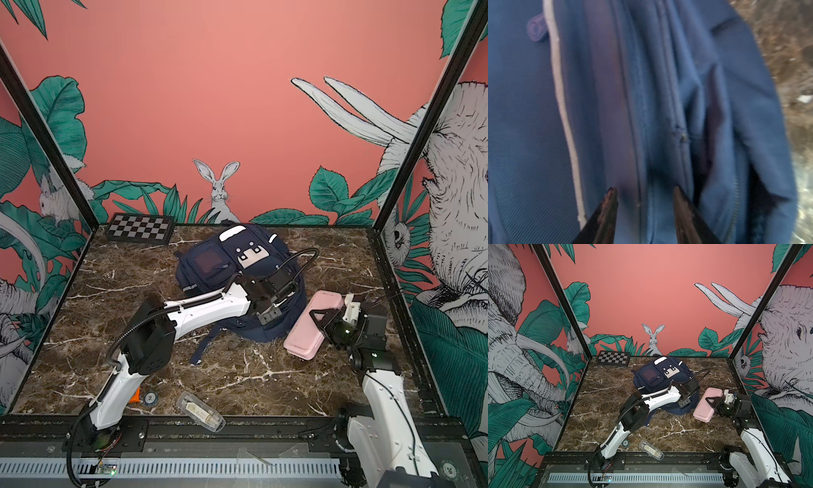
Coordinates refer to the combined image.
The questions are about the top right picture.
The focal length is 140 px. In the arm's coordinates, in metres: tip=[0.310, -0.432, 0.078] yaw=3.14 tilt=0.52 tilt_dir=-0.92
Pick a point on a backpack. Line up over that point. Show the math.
Backpack: pixel (511, 100)
Spot straight below the gripper: (644, 193)
Gap right in the image ≈ -0.128 m
Gap up in the image ≈ 0.060 m
Image right, in the arm's axes = (cos(yaw), sin(yaw)) = (cos(3.14), sin(3.14)) = (-1.000, 0.002)
Image up, in the arm's axes = (-sin(yaw), cos(yaw)) = (-0.002, -1.000)
Move = gap right · image right + gap up · image up = -0.128 · (-1.000, 0.002) + 0.060 · (-0.002, -1.000) = (0.128, -0.060) m
Target = tip + move = (0.310, -0.432) + (0.128, -0.060) = (0.438, -0.492) m
Distance to move = √(0.128² + (-0.060)²) = 0.141 m
Already lined up (within 0.02 m)? 0.141 ≥ 0.02, so no
